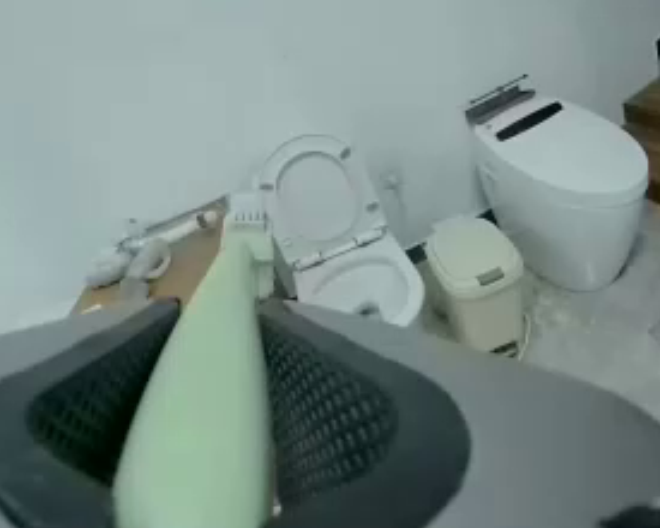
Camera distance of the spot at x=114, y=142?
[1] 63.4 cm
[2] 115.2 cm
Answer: 2
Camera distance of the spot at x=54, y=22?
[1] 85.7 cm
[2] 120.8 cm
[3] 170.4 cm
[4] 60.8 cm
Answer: 1
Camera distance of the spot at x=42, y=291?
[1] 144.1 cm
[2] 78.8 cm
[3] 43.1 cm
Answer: 1
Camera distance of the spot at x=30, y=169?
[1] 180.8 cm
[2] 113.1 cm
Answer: 2
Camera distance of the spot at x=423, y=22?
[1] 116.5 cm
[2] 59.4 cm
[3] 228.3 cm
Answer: 1
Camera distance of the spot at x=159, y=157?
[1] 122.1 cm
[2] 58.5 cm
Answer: 1
